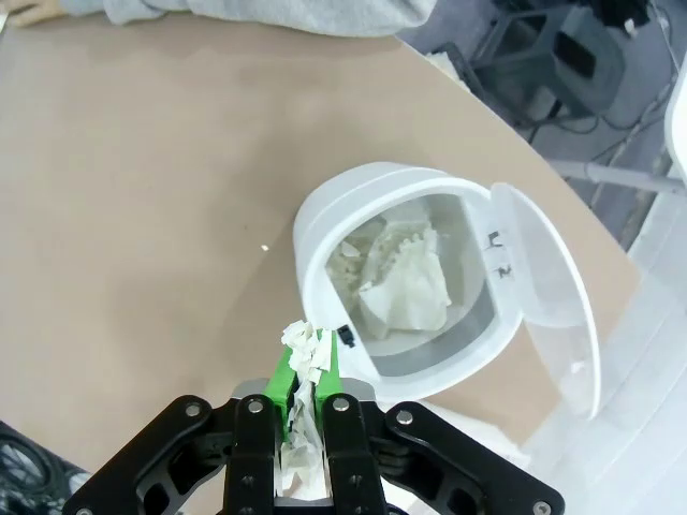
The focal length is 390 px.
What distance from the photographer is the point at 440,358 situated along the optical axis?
253 mm

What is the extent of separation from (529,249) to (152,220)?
0.935 ft

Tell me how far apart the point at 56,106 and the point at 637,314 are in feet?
5.838

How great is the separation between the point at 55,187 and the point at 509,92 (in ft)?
4.313

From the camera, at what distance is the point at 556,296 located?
0.141 m

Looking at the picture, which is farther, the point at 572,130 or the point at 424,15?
the point at 572,130

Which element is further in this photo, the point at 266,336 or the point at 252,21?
the point at 266,336

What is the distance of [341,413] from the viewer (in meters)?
0.102

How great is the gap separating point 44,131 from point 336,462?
35.6 cm

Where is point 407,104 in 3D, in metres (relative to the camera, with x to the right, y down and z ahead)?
(0.054, -0.138, 0.310)

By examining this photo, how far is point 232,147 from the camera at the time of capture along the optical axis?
0.298 m

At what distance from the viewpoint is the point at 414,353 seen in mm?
264

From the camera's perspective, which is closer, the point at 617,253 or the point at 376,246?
the point at 376,246

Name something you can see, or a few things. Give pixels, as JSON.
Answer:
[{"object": "white bin", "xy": [321, 219]}]

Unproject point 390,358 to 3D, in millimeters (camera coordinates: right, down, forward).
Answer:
(32, 64, 264)

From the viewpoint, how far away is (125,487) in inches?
2.93

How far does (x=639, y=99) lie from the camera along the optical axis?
1296 mm

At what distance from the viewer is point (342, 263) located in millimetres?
294
